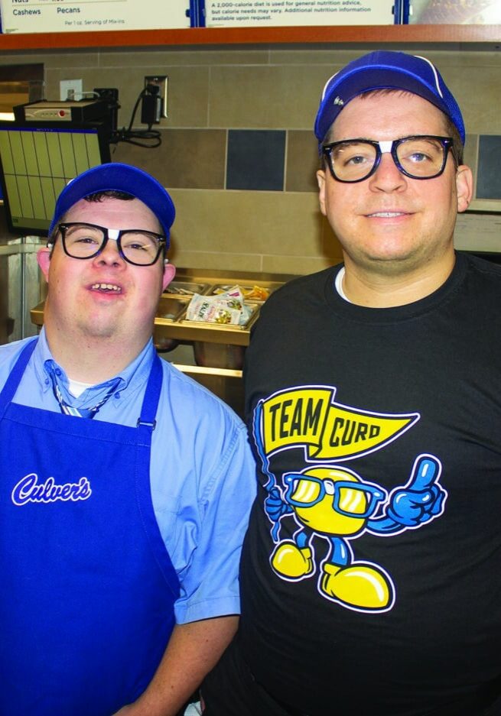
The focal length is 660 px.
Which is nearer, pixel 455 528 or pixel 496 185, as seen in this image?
pixel 455 528

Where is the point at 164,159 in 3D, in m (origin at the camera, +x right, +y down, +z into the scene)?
(-0.36, -0.85, 2.81)

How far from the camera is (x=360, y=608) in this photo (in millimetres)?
1062

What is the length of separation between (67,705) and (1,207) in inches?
83.7

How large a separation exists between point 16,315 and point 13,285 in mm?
116

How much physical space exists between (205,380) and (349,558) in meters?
1.43

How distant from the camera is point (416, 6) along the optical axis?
2.09 meters

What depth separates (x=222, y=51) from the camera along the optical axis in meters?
2.65

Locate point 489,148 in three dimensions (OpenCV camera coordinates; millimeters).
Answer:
(914, -801, 2523)

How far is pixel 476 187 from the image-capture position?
2566 millimetres

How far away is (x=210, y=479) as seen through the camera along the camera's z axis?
1.20 meters

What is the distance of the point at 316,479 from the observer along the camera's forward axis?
43.9 inches

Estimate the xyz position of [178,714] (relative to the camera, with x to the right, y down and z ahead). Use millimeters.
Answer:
(-137, 681, 1260)

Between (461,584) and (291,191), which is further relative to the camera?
(291,191)

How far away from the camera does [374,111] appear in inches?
46.2

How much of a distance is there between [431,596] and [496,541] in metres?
0.14

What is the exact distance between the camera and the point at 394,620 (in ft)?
3.46

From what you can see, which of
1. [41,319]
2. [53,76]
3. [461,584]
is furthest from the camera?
[53,76]

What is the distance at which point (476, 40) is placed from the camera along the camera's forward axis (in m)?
2.08

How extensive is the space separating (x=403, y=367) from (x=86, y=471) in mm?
572

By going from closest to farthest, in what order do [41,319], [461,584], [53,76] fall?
1. [461,584]
2. [41,319]
3. [53,76]

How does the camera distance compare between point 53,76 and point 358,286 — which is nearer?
point 358,286

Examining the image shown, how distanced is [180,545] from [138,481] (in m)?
0.14
